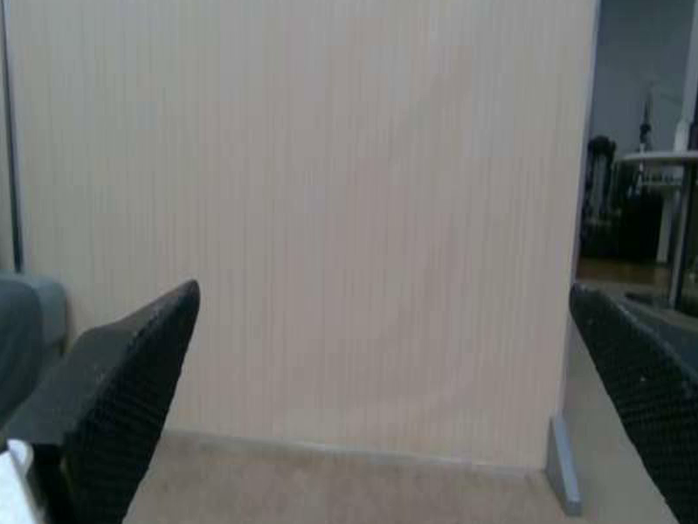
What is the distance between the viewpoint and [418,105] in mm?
909

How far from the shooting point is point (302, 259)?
979 mm

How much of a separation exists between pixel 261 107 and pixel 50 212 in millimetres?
563

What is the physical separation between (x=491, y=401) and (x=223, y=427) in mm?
655

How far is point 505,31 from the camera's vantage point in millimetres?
873

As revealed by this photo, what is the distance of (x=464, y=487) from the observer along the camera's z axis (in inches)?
36.60

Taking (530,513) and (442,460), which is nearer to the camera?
(530,513)

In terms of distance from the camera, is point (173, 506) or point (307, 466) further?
point (307, 466)

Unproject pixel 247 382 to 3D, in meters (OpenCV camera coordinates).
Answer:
(-0.249, 0.222, 1.031)

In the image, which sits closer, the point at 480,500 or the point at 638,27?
the point at 480,500

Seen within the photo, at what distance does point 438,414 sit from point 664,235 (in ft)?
14.81

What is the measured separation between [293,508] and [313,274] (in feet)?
1.24

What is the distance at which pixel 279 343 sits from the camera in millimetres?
1011

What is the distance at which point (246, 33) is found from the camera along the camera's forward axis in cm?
92.2

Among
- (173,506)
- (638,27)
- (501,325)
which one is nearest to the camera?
(173,506)

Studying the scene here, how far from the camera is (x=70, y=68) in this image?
969 mm

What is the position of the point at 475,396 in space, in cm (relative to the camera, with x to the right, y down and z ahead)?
(29.5, 23.6, 98.4)

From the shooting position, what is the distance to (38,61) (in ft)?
3.19

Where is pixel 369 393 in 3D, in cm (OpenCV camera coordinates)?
(4.7, 23.6, 100.7)

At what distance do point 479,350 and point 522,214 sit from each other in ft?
0.81

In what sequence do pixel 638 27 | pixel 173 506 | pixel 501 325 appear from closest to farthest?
pixel 173 506
pixel 501 325
pixel 638 27

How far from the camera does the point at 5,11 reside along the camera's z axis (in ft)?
3.16

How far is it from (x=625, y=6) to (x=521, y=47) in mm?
4823
